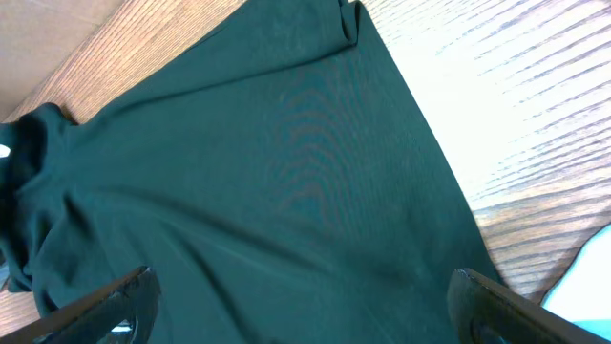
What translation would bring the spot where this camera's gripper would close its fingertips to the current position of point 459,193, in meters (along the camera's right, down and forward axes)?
(0.112, -0.018, 0.126)

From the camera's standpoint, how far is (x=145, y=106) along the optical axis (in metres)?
0.375

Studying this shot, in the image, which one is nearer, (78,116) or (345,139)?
(345,139)

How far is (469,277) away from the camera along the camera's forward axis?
85 mm

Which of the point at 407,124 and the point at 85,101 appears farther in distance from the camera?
the point at 85,101

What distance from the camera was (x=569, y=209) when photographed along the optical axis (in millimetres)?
193

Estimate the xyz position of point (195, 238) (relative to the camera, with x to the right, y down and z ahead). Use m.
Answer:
(-0.116, 0.073, 0.335)

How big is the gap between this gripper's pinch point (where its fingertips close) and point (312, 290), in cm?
19.0

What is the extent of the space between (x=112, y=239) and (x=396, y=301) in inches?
14.14

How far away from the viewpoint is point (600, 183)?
186 mm

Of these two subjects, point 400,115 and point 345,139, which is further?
point 345,139

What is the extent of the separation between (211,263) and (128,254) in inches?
5.39

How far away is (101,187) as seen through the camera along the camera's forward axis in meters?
0.412

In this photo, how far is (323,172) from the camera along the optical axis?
0.269m

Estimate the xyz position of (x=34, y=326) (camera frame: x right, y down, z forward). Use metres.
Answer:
(-0.052, 0.030, 0.059)

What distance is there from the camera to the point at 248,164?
0.304 meters

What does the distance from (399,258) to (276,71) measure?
0.649 ft

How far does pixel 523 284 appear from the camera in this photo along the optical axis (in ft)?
0.665

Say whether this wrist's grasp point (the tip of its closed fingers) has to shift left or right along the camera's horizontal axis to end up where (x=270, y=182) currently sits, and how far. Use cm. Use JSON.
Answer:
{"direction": "left", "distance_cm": 3.0}

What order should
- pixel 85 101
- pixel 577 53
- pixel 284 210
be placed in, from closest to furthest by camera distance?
pixel 577 53, pixel 284 210, pixel 85 101

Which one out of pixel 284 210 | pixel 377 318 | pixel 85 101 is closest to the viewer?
pixel 377 318

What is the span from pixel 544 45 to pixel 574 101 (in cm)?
4.1

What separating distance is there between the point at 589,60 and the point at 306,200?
21.5 centimetres

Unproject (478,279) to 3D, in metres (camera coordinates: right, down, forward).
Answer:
(0.046, 0.029, 0.081)

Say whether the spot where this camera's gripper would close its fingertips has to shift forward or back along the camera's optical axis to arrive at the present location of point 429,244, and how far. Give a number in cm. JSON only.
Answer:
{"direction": "forward", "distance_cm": 13.4}

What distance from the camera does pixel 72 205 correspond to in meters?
0.441

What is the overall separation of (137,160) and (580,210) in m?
0.423
